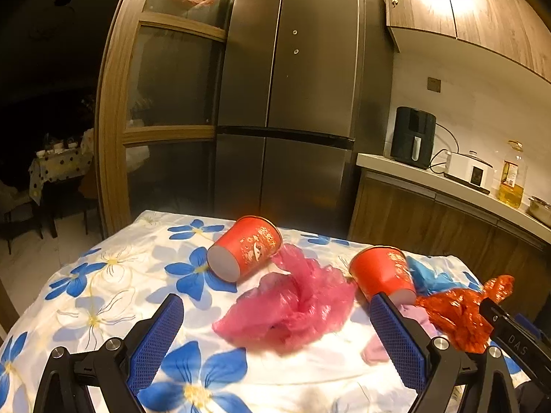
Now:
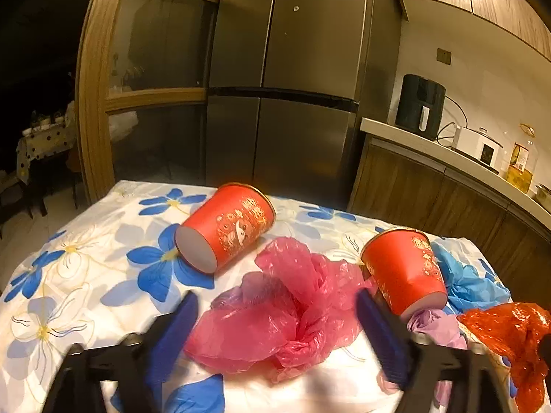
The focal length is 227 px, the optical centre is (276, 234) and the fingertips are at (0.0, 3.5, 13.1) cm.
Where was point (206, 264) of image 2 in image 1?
[231, 274]
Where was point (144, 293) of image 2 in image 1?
[183, 294]
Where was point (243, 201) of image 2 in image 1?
[258, 229]
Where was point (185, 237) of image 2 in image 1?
[215, 255]
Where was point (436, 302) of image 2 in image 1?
[406, 299]
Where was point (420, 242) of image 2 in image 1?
[394, 255]
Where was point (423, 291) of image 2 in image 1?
[393, 289]
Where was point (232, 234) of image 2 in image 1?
[251, 252]
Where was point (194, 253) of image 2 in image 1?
[221, 266]
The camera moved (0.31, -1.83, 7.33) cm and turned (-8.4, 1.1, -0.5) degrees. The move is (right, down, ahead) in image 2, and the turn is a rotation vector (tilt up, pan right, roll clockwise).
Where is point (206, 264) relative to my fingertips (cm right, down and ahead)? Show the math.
In image 1: (231, 274)
Lens distortion: small
With the camera's turn undone = (231, 274) rotated by (8.4, -1.1, 0.5) degrees = (227, 240)
Parallax in y = 240 - 264 = -24 px
Pixels from centre = 240 - 234 = 6 px
Depth = (focal length × move down - pixels from centre × move ahead) / parallax = (227 × (-1.83) - 6 × 7.33) / (-24) = (-415.41 - 43.98) / (-24) = -459.39 / (-24) = 19.1 cm
Right of the camera ≈ -6.1 cm
Down from the camera ≈ 2.6 cm
From the fingertips = (right, down, depth) - fingertips = (-6.1, 2.6, 19.1) - (0.0, 3.5, 13.1) = (-6.1, -0.9, 6.0) cm
Would closing now pinch that exact spot? no
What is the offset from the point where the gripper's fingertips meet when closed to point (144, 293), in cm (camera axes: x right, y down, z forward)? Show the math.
In image 1: (183, 294)
Lens distortion: too large to triangulate
Estimated depth ≈ 16.6 cm
Right of the camera ≈ -11.3 cm
Down from the camera ≈ 5.0 cm
From the fingertips = (right, down, depth) - fingertips = (-11.3, 5.0, 16.6) - (0.0, 3.5, 13.1) = (-11.3, 1.5, 3.5) cm
Would closing now pinch that exact spot? no
